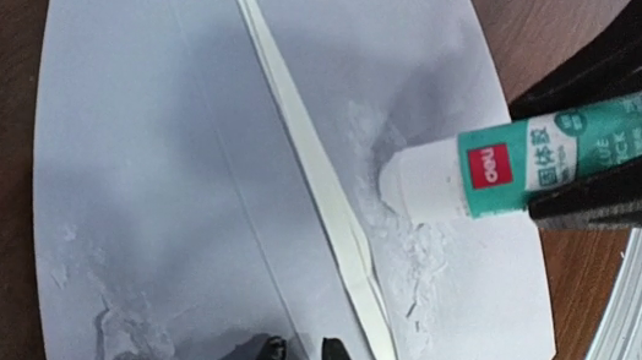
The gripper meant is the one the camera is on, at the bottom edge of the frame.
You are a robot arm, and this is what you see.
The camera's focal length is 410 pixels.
(1) How far off is the glue stick located at (478, 173) from whoever took this picture?
Options: 93 mm | 197 mm | 419 mm | 892 mm
Solution: 93 mm
(2) How far is the thin brighter white strip located at (347, 239) from the tool's pointing line, up or down, in the wrist camera image?
Solution: up 19 mm
(3) How much does the wrist need to advance for the fingertips to be even with the thin brighter white strip located at (347, 239)?
Options: 52 mm | 24 mm | 112 mm | 11 mm
Solution: 24 mm
(4) how much further forward from the jaw tips to the envelope located at (184, 251)
Solution: 6 mm
(5) In the wrist camera image, what side-to-side and up-down translation aligns the tool tip with the glue stick located at (478, 173)?
Options: right 41 mm, then up 42 mm | left 41 mm, then up 42 mm | right 41 mm, then down 42 mm | left 41 mm, then down 42 mm
Solution: right 41 mm, then up 42 mm
